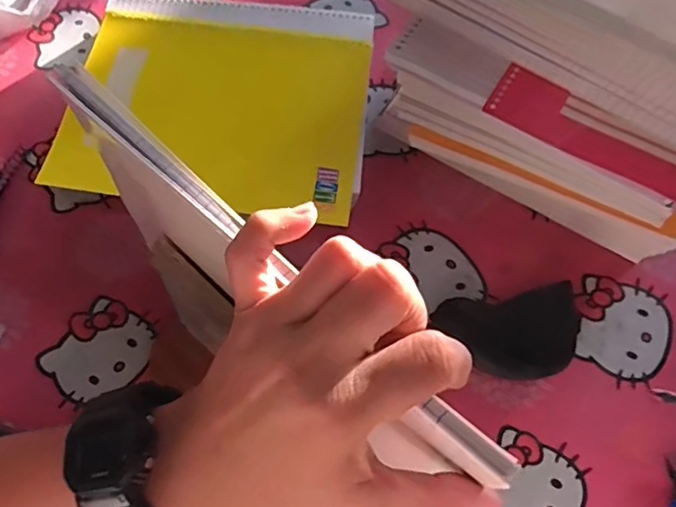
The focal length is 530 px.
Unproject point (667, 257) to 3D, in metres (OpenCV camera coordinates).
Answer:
(0.259, 0.007, 0.459)

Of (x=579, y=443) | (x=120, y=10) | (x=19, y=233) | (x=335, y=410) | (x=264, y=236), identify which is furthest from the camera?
(x=120, y=10)

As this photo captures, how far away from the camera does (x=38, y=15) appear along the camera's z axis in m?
0.52

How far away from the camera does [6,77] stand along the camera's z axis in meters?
0.50

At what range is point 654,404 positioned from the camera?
406mm

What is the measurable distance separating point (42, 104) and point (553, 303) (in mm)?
476

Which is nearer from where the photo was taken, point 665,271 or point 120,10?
point 665,271

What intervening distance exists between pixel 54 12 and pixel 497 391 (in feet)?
1.79

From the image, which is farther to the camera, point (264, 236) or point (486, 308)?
point (486, 308)

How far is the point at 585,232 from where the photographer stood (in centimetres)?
46.4

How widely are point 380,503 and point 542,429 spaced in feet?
0.79

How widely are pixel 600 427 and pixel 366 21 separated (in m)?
0.40

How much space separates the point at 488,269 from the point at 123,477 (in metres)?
0.34

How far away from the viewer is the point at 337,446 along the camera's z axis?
170 mm

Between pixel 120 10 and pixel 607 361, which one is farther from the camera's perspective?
pixel 120 10

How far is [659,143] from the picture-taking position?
37.1cm

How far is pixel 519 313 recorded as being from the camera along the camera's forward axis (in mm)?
410

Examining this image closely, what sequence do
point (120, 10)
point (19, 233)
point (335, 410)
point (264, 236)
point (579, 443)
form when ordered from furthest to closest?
point (120, 10) → point (19, 233) → point (579, 443) → point (264, 236) → point (335, 410)

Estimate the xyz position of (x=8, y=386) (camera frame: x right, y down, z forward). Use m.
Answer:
(-0.244, 0.098, 0.360)

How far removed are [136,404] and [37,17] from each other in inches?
18.54

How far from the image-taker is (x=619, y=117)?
1.228ft

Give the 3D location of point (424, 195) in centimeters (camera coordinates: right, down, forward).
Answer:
(7.1, -4.7, 47.6)

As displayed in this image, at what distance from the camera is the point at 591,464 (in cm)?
37.9
